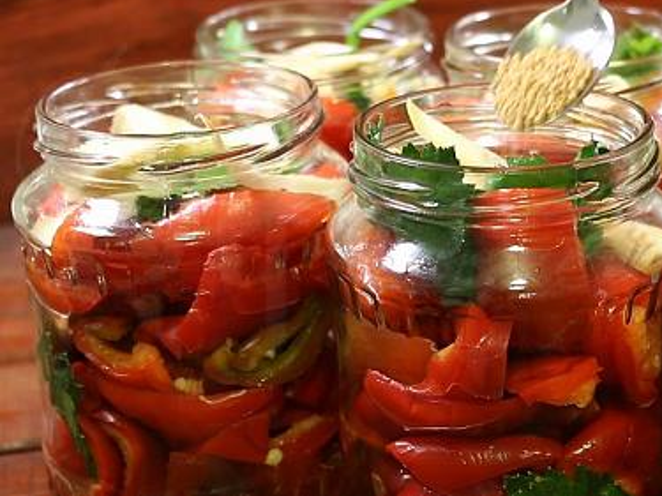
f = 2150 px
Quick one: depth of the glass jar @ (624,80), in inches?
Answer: 25.2 in
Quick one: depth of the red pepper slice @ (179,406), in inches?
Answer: 22.0 in
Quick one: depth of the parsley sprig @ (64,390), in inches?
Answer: 22.5 in
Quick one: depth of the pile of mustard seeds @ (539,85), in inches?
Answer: 22.2 in
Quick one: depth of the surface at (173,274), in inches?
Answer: 21.8 in
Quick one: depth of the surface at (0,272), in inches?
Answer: 29.5 in
